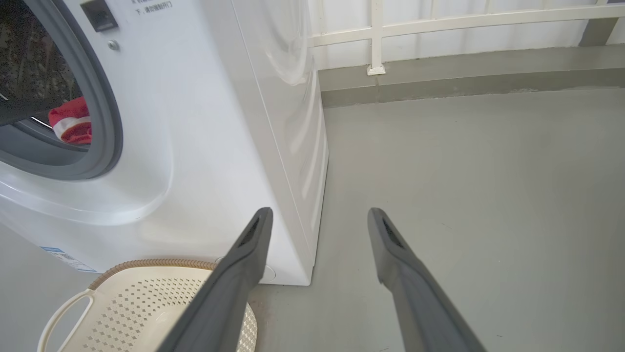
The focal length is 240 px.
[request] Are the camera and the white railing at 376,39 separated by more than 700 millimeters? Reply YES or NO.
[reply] YES
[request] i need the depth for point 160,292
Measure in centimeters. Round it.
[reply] about 46 centimeters
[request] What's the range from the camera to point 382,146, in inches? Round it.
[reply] about 30 inches
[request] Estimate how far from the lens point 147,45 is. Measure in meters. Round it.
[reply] about 0.18 meters
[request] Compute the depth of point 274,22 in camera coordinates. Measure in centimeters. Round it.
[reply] about 29 centimeters
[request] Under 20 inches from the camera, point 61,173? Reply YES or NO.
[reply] YES
